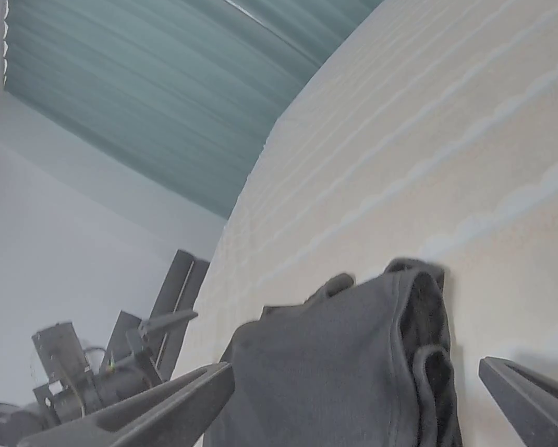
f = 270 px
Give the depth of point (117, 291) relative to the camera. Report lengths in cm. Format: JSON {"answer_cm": 214.9}
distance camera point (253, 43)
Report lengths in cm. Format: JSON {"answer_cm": 140.9}
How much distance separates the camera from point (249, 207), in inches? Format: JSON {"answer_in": 31.1}
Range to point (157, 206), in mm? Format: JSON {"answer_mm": 2341}
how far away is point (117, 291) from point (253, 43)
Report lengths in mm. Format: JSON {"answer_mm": 2096}
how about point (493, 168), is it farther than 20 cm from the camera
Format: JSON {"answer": false}
